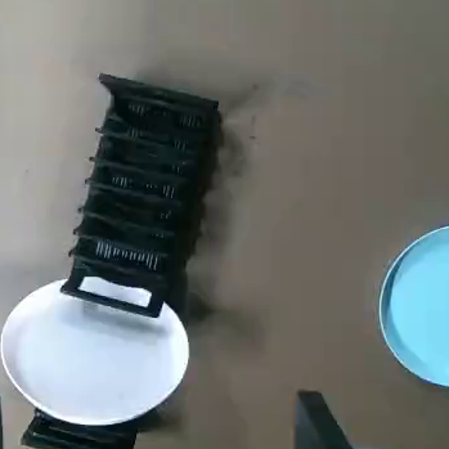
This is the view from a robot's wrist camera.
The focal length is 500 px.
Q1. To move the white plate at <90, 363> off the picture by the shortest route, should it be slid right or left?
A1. left

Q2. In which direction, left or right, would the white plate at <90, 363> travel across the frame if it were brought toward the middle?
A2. right

